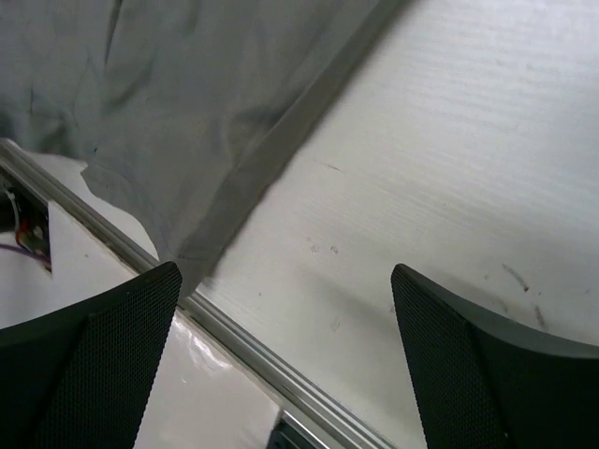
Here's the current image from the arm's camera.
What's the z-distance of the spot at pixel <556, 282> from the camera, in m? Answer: About 0.166 m.
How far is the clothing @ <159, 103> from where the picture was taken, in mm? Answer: About 289 mm.
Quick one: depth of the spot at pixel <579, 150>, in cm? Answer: About 15.1 cm.
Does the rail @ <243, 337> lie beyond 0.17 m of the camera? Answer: Yep.
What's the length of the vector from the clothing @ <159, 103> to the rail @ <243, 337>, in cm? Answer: About 20.3 cm.
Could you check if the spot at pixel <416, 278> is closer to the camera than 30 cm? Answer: Yep.
